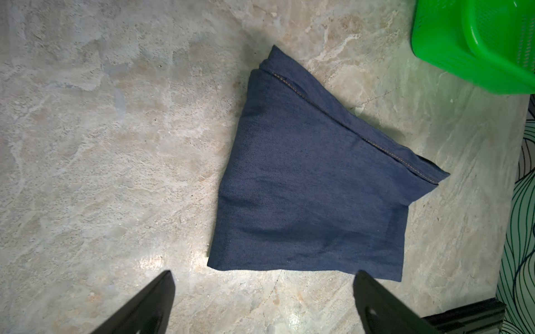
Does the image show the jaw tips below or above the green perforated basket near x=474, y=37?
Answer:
below
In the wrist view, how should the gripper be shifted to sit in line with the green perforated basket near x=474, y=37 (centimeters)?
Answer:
right: 28.2 cm / up: 12.5 cm
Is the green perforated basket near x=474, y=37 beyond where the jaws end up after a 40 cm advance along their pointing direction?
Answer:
no
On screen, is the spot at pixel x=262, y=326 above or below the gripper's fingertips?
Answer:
below
